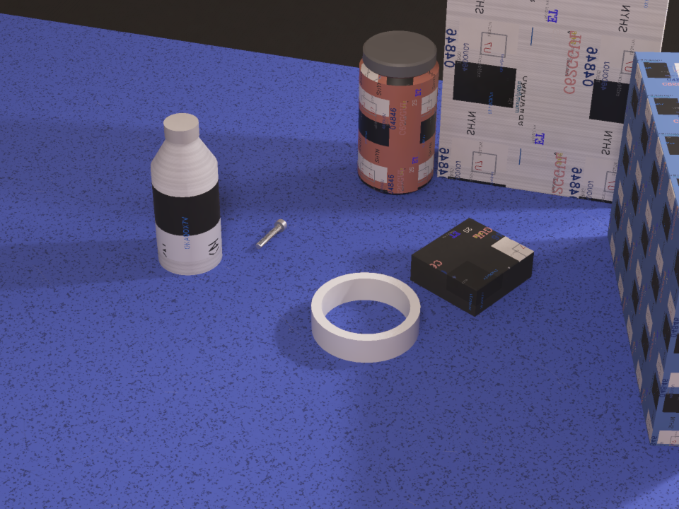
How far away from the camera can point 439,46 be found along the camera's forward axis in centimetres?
322.8

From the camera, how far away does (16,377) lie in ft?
3.834

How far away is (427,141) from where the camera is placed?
1358 millimetres

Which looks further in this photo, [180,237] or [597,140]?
[597,140]

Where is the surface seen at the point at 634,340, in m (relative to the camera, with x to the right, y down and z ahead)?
(0.246, 0.072, 1.186)

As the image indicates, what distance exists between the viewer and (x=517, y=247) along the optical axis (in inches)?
49.89

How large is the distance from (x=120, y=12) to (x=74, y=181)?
6.656 ft

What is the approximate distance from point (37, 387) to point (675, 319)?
1.676 ft

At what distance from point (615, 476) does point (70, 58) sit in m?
0.829

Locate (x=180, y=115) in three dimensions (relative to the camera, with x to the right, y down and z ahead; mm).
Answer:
(-138, -120, 1228)

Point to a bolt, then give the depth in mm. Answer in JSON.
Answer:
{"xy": [277, 228], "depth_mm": 1327}

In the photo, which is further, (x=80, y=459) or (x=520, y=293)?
(x=520, y=293)

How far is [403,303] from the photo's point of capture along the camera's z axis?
1232mm

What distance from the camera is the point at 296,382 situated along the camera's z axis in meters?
1.166

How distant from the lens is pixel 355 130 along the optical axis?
1.483 m

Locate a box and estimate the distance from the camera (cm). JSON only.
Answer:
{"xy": [472, 266], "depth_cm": 124.4}

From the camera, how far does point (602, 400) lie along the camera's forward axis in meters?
1.151

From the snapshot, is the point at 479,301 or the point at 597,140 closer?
the point at 479,301

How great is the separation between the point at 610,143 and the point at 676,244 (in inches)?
12.72
